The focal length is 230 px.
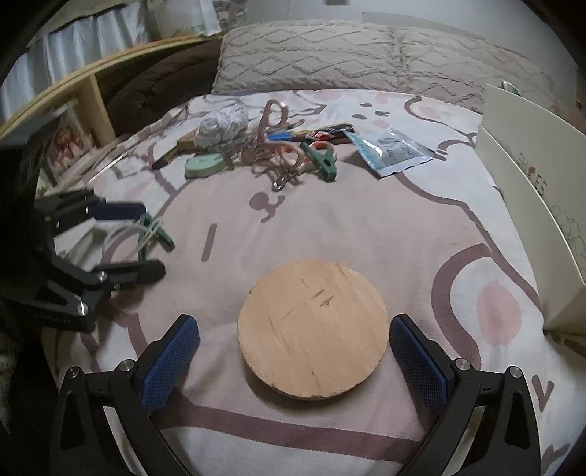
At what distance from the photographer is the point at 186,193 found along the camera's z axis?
0.208 m

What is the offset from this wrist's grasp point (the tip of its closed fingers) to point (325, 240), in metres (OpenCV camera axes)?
(0.018, -0.044, 0.013)

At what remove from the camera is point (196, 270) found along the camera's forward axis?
0.449 feet

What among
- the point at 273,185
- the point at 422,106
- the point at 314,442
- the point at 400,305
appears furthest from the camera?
the point at 422,106

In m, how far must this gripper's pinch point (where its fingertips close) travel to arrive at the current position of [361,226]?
0.071

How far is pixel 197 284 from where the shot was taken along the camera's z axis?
5.07 inches

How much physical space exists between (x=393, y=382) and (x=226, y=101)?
623 mm

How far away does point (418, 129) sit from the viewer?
0.272 metres

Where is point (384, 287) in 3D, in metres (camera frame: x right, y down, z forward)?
(0.047, 0.019, 0.113)

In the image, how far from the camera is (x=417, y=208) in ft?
0.495

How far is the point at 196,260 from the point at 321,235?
8.5 centimetres

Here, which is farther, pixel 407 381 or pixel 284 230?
pixel 284 230

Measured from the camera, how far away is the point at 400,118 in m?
0.307

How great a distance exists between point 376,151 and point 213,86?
787 mm

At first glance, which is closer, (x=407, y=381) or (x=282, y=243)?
(x=407, y=381)

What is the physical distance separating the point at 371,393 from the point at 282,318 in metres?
0.051

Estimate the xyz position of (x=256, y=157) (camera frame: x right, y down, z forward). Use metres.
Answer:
(-0.043, -0.105, 0.234)

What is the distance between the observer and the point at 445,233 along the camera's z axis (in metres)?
0.130

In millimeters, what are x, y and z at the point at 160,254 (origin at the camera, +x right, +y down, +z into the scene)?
(-103, 2, 150)

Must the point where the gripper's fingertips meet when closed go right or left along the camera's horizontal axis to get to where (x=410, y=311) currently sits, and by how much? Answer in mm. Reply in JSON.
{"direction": "right", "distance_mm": 57}

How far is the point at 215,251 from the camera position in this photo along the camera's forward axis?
14.6 cm

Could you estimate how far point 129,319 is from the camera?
11.2 centimetres

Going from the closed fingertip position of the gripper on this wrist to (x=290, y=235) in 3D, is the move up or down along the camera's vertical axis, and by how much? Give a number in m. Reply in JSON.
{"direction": "up", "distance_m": 0.047}

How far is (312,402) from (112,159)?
494mm

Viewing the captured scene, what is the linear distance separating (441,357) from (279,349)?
0.065 metres

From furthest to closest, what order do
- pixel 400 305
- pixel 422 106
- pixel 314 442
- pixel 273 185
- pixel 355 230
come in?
1. pixel 422 106
2. pixel 273 185
3. pixel 355 230
4. pixel 400 305
5. pixel 314 442

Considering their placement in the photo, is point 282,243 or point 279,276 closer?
point 279,276
